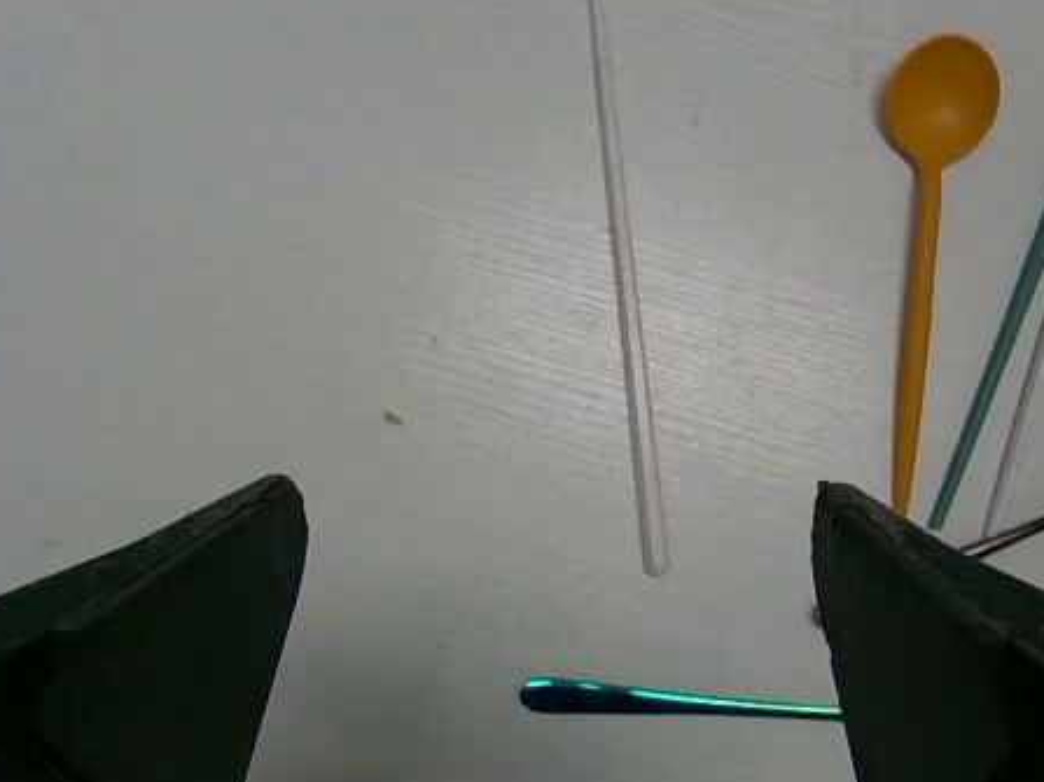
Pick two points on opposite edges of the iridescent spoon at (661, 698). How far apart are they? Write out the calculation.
True span ~ 9.7 cm
Edges: (519, 694), (801, 703)
Span in the image = sqrt((801 - 519)**2 + (703 - 694)**2) = 282 px
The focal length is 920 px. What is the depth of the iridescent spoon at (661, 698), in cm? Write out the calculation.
Distance = focal length * true span / span in the image = 920 * 9.7 / 282 = 31.6 cm
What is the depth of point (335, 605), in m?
0.31
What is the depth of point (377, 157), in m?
0.33
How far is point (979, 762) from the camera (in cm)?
8.4
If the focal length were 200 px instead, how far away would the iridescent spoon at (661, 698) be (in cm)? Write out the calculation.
Distance = focal length * true span / span in the image = 200 * 9.7 / 282 = 6.9 cm
